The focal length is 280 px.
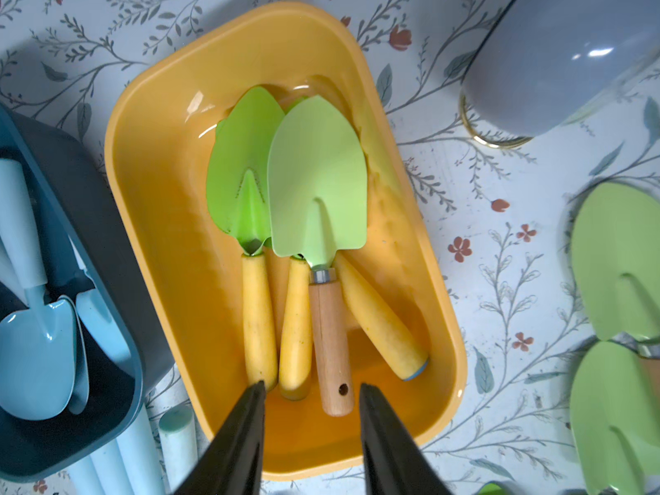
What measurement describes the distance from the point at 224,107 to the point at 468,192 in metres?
0.190

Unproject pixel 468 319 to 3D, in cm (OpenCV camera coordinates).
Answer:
(10.5, 5.1, 21.9)

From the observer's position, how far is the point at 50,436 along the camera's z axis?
0.204m

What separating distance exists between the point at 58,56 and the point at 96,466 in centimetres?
33.0

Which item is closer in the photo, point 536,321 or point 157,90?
point 157,90

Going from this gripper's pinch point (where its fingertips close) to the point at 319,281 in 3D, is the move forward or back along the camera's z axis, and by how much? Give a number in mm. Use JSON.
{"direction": "forward", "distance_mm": 91}

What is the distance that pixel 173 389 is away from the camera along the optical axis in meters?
0.243

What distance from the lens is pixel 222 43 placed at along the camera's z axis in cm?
15.5

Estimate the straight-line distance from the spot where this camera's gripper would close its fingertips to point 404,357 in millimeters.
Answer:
102

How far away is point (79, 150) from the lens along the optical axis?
21.2 cm

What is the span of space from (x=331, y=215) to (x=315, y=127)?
5.3 centimetres

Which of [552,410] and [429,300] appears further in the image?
[552,410]

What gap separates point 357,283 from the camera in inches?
7.71

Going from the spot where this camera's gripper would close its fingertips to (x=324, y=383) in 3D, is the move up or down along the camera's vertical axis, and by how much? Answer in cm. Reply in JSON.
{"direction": "down", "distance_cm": 3.2}

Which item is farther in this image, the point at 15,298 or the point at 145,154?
the point at 15,298

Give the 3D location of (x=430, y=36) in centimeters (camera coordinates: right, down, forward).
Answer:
(7.2, -14.2, 20.2)

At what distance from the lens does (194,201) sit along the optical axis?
217 mm

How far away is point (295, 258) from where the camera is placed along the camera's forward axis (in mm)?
192

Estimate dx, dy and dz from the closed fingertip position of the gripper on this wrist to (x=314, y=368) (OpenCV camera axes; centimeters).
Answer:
(-0.9, 4.1, 12.6)

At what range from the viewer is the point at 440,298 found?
15.1cm

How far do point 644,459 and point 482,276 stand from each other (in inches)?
6.66

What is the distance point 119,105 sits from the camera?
15.6 centimetres

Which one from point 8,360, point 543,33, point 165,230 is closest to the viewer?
point 543,33

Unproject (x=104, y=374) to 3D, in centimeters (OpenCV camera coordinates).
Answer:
(-19.9, 10.5, 23.5)

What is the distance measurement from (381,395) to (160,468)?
0.272 m

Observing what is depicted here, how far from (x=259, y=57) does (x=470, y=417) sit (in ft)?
0.942

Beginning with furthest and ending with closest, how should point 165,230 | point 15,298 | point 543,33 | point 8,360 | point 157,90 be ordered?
point 15,298
point 8,360
point 165,230
point 157,90
point 543,33
